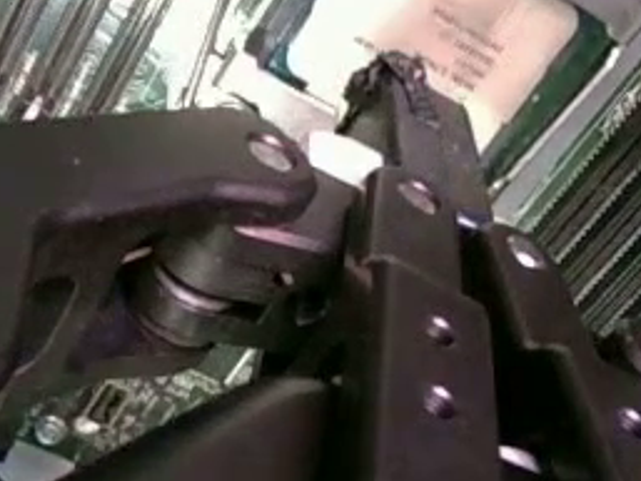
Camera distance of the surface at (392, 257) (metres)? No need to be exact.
0.11 m
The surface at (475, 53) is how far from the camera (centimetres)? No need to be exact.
18 cm
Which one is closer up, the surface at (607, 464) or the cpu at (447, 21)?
the surface at (607, 464)
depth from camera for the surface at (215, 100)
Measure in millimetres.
192 mm
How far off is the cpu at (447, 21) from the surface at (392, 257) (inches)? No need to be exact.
3 in
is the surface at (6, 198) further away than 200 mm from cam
no
